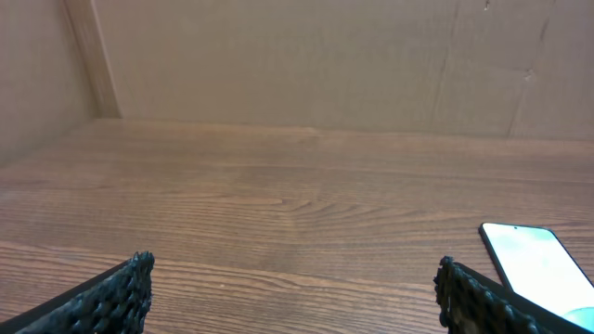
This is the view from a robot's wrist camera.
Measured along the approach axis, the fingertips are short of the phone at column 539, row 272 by 14 centimetres.
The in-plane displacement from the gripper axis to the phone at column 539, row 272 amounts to 23 centimetres right and 14 centimetres down.
